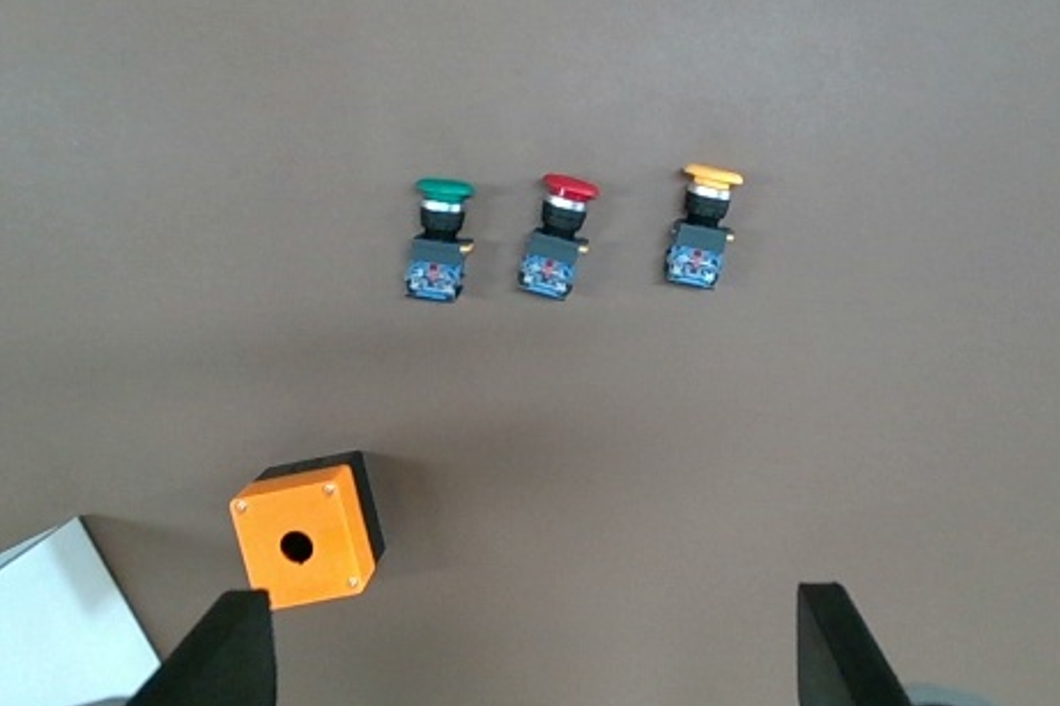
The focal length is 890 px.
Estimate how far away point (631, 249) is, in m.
0.611
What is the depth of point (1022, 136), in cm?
59.8
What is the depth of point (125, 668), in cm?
60.9
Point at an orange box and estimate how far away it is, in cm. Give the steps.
Pixel: (309, 536)
Opposite edges: (240, 547), (375, 517)
Size in the image = sqrt((375 - 240)^2 + (547 - 517)^2) = 138 px
Physical size ≈ 8.7 cm
Distance = focal length * physical size / size in the image = 890 * 8.7 / 138 = 56.1 cm
